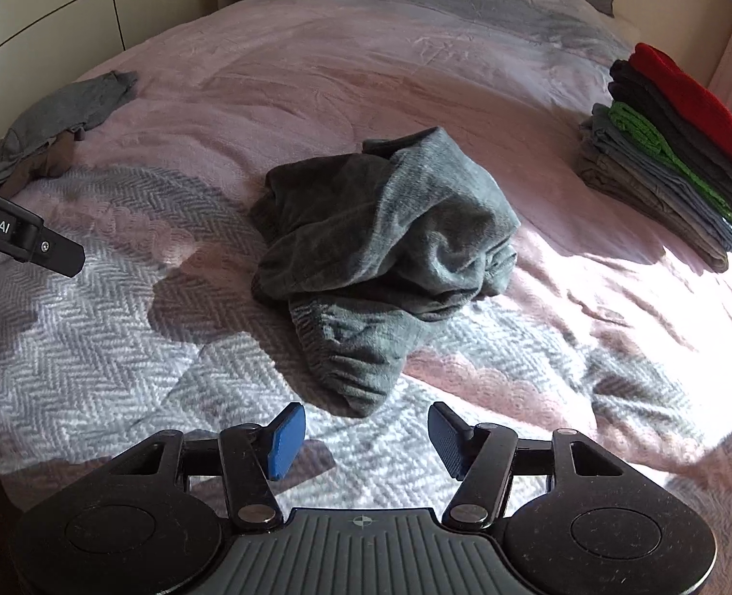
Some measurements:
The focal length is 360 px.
* **the surface at column 583, row 310 depth from viewpoint:** 0.286 m.
* **depth reading for the surface at column 561, row 355:** 0.254 m.
* **the surface at column 561, row 355 distance from the surface at column 317, row 32:** 0.749 m.
* **depth at the surface at column 543, row 259:** 0.309 m.
* **camera depth of the surface at column 317, row 32:** 0.605 m.
* **depth at the surface at column 400, row 413:** 0.197 m.
* **estimated depth of the surface at column 300, row 98:** 0.428 m.
